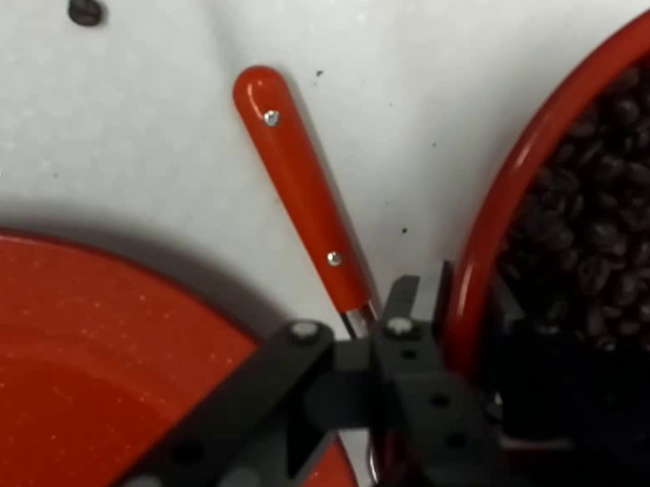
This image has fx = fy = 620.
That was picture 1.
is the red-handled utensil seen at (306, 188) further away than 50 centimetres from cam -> no
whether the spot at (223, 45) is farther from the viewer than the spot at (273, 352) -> yes
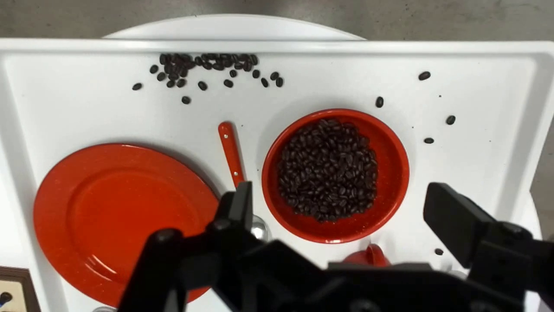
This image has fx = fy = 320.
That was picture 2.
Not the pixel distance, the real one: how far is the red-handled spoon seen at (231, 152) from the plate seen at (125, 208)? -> 17.0 centimetres
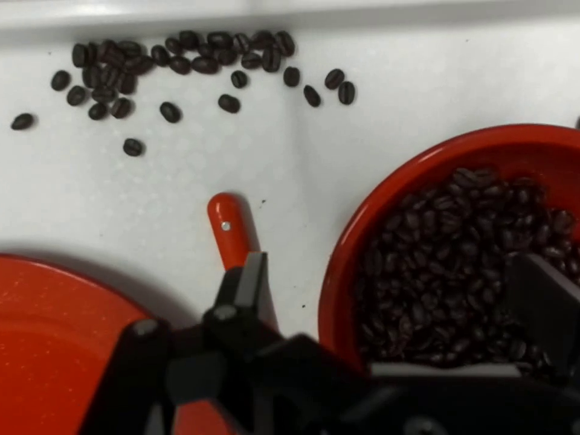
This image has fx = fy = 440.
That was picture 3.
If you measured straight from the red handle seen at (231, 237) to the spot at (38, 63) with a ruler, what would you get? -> 13.3 centimetres
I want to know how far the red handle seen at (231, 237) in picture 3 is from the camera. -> 22.8 centimetres
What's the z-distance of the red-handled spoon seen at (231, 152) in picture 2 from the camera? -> 39.0 centimetres
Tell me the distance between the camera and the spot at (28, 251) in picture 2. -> 43.6 centimetres
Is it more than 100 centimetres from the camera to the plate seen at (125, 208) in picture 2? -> no
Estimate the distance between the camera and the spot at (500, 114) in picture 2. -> 37.7 centimetres
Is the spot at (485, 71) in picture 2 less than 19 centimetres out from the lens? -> no
